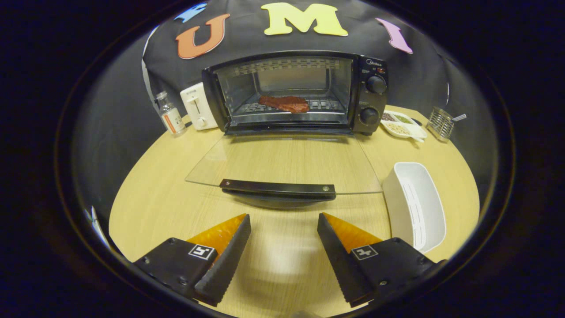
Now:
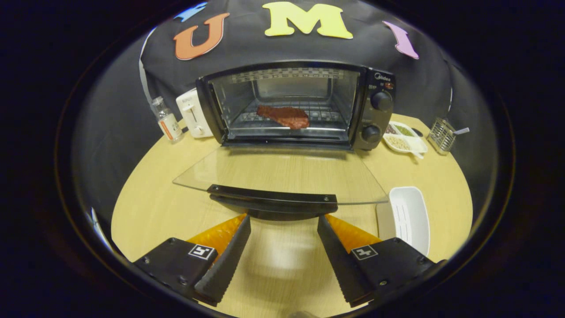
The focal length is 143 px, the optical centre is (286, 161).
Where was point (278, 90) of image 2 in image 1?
[278, 84]
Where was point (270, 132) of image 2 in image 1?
[272, 118]
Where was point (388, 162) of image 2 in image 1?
[389, 146]
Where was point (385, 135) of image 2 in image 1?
[384, 121]
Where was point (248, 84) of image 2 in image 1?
[250, 77]
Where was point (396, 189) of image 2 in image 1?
[400, 164]
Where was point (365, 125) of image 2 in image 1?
[362, 107]
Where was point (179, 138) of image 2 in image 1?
[182, 132]
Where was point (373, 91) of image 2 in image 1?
[366, 75]
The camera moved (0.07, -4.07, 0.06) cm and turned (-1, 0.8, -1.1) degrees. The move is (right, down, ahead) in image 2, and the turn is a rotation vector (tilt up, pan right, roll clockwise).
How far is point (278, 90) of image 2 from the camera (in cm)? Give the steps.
In image 1: (278, 84)
Lens distortion: too large to triangulate
Estimated depth ≈ 38.3 cm
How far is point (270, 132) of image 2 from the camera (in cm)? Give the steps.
In image 1: (272, 118)
Lens distortion: too large to triangulate
Estimated depth ≈ 27.9 cm
